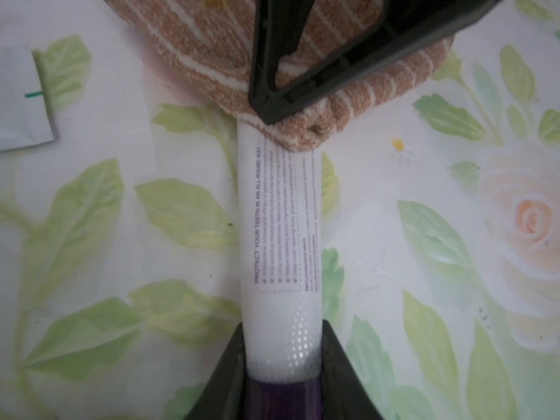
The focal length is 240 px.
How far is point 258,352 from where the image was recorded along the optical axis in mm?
77

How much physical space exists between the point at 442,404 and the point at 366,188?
9.8 centimetres

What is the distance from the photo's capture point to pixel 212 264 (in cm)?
10.3

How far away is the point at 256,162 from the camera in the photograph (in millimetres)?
105

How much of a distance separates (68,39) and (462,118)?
22.8 centimetres

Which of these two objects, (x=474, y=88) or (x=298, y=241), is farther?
(x=474, y=88)

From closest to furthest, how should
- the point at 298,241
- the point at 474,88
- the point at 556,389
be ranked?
the point at 298,241 < the point at 556,389 < the point at 474,88

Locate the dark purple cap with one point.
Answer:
(280, 396)

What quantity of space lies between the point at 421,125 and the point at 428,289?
91 mm

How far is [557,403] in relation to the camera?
0.369 feet

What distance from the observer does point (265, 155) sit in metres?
0.11

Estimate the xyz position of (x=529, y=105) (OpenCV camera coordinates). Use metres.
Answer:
(0.182, -0.071, 0.163)

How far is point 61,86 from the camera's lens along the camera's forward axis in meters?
0.11

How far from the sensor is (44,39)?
4.58 inches

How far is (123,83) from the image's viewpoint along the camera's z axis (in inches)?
4.59

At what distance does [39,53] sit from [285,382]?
171mm

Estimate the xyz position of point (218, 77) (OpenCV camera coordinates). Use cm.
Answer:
(-2.7, -5.5, 10.4)
